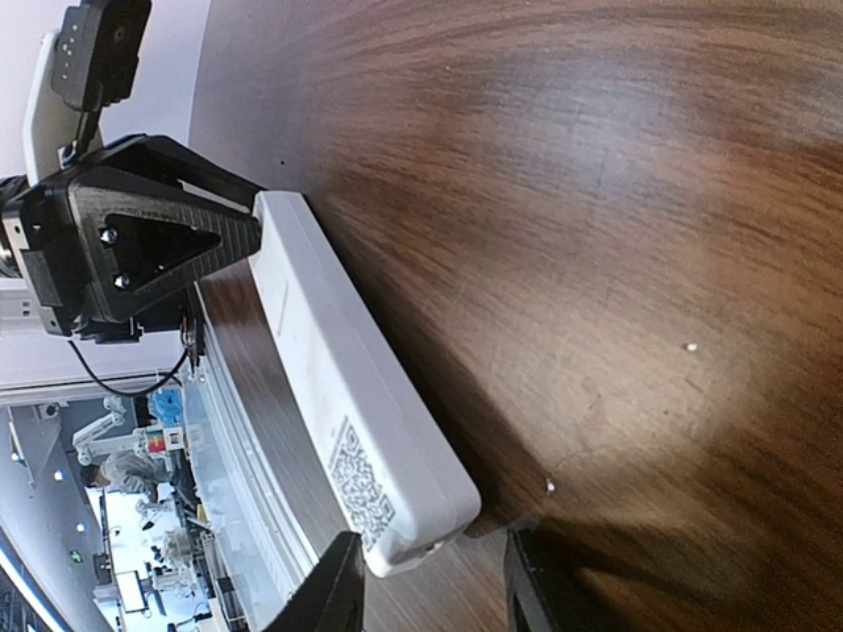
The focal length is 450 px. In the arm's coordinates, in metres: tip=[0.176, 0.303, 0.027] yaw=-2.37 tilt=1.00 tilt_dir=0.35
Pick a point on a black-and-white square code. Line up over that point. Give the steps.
Black-and-white square code: pixel (358, 477)
Where the gripper would land: (435, 552)
Offset right in the image ≈ -0.019 m
Offset up in the image ≈ 0.015 m
Image right, in the arm's axes = (cos(yaw), sin(yaw)) = (cos(-2.37), sin(-2.37)) = (-0.717, -0.697)
Image up, in the arm's axes = (-sin(yaw), cos(yaw)) = (0.697, -0.717)
Move = offset right × image right + offset up × image up = -0.019 × (-0.717, -0.697) + 0.015 × (0.697, -0.717) = (0.024, 0.002) m
New position = tip + move = (0.176, 0.303) + (0.024, 0.002) = (0.200, 0.305) m
Length of the move = √(0.024² + 0.002²) = 0.024 m
Lined up to begin with (within 0.02 m)? 0.024 ≥ 0.02, so no
